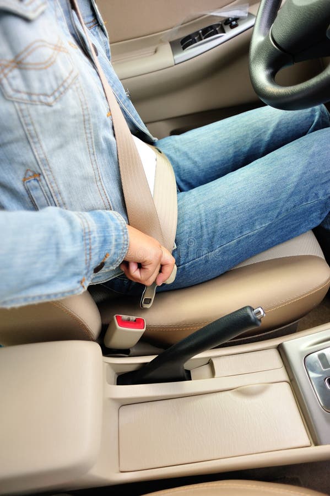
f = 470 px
Straight-line distance, the storage compartment at pixel <210, 427> to the handbrake lever at pixel <193, 347>: 14.6 centimeters.
End to end, the metal buckle tongue at pixel <152, 290> spans about 8.0 centimeters.
In reality, the storage compartment at pixel <210, 427> is 9.8 centimeters wide.
The camera sees the handbrake lever at a depth of 67.2 centimeters.
The actual length of the storage compartment at pixel <210, 427> is close to 28.0 centimeters.
